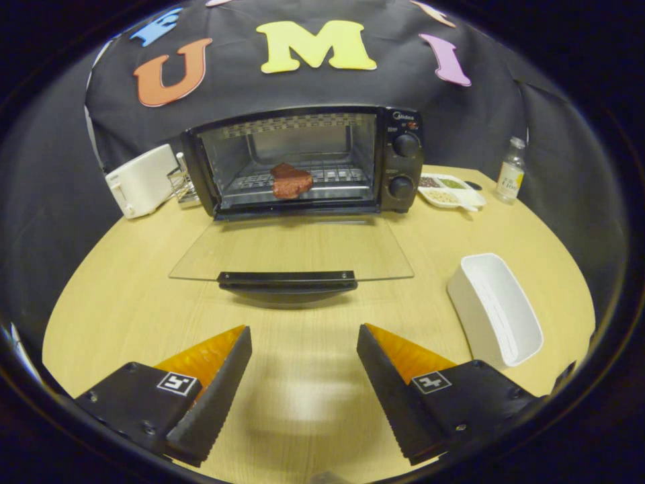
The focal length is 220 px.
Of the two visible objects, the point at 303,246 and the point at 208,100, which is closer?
the point at 303,246

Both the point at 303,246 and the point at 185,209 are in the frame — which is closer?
the point at 303,246

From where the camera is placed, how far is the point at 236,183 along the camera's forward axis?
37.7 centimetres

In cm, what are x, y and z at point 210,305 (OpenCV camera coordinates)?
(-12.4, 8.2, 20.9)

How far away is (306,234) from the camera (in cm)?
32.4

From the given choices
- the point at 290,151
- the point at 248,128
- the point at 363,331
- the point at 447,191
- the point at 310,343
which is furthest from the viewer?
the point at 290,151

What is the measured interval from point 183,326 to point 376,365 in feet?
0.65

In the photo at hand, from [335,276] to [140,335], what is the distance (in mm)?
240

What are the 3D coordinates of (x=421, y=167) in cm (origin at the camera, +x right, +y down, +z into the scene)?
(15.3, -13.1, 28.7)

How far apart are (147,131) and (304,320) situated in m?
0.83

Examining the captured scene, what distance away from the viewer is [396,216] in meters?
0.36

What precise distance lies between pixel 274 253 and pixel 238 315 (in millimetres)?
114

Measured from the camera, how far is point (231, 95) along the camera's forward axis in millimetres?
458

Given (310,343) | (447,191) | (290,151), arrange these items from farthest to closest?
(290,151)
(447,191)
(310,343)

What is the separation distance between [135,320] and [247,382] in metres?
0.18

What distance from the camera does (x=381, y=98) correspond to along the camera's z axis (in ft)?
1.65

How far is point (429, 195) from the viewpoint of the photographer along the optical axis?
1.306 feet

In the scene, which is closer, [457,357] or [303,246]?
[457,357]

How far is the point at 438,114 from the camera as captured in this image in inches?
20.73

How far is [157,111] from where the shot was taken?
0.42m

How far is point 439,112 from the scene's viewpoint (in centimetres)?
52.0

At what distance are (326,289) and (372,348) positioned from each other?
0.09 meters

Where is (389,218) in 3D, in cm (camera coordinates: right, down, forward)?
(11.5, -4.7, 35.7)
